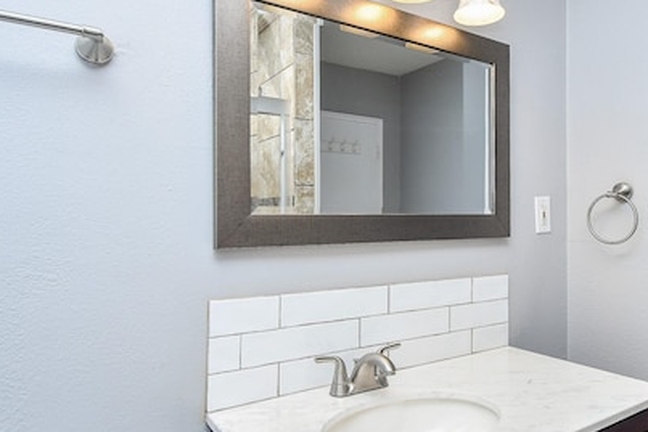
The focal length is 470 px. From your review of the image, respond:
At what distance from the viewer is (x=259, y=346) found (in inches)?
40.8

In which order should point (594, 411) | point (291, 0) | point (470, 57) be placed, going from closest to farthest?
point (594, 411), point (291, 0), point (470, 57)

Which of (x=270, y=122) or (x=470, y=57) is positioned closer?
(x=270, y=122)

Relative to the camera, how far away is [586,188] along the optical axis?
148 cm

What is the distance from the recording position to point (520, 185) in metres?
1.44

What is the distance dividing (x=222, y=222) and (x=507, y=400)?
0.71m

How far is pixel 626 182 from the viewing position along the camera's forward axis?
53.5 inches

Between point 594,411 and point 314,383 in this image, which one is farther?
point 314,383

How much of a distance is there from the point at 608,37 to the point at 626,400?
1.12 m

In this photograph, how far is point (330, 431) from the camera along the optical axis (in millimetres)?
952

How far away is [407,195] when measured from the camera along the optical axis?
1.25 metres

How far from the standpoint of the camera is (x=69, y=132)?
89 cm

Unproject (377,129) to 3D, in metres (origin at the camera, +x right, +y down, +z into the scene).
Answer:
(0.14, -0.23, 1.21)

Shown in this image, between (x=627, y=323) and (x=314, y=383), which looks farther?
(x=627, y=323)

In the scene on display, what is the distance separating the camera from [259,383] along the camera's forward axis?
1.03 m

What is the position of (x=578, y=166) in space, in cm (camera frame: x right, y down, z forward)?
(87, -17, 151)

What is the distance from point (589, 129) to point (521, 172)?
291mm

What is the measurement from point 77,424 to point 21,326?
199 millimetres

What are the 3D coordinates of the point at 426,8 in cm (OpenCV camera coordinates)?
(29, -58, 127)

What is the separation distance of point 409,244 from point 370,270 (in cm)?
14

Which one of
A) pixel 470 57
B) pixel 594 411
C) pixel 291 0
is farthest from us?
pixel 470 57

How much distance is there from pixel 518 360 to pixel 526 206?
1.63 feet

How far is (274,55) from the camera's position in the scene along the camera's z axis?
106 centimetres
